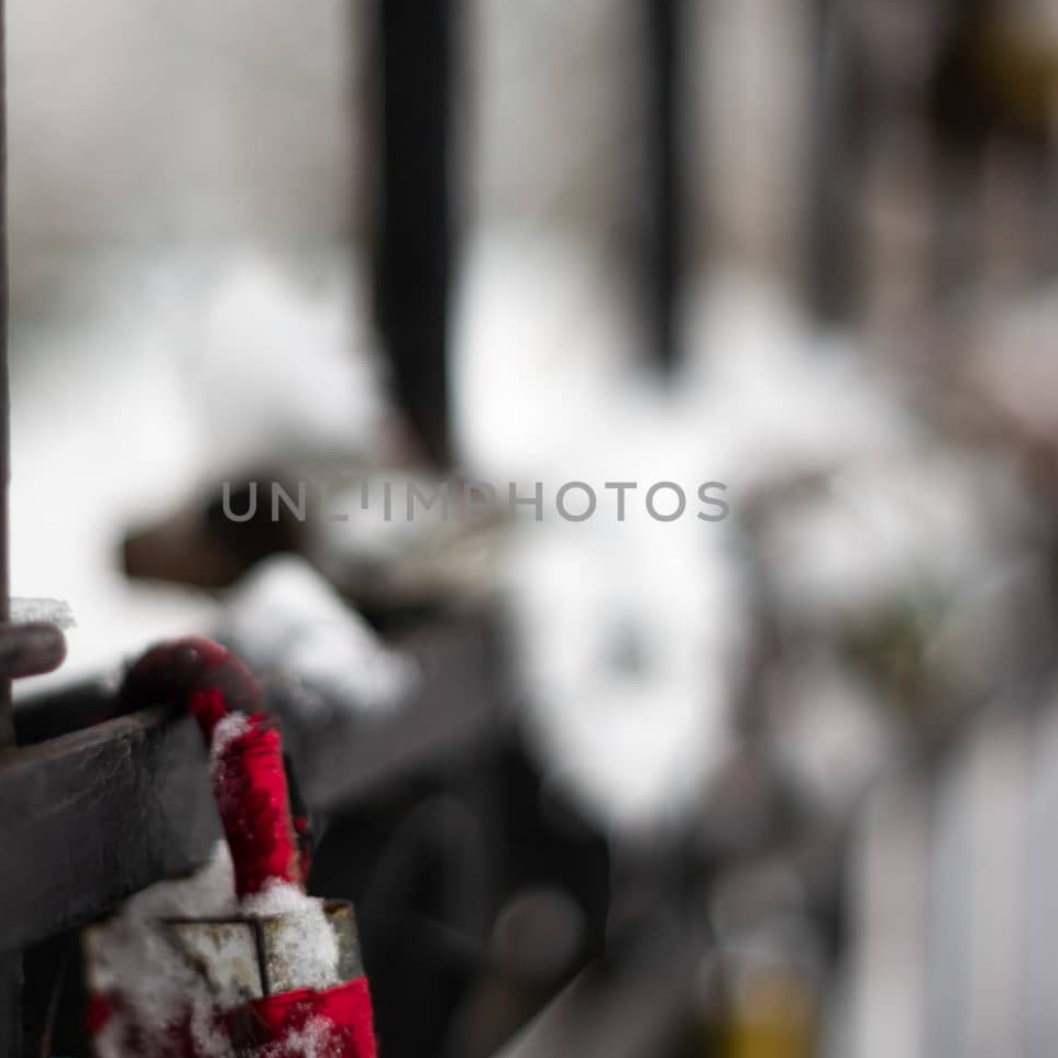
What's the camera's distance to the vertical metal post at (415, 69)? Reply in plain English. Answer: The camera is 55.4 cm from the vertical metal post at (415, 69).
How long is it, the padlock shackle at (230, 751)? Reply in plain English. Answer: 3.9 cm, roughly.
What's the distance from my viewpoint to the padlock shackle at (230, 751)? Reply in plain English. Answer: Maybe 33.6 cm.
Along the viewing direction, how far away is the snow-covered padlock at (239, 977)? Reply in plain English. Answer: Looks like 32.7 cm.
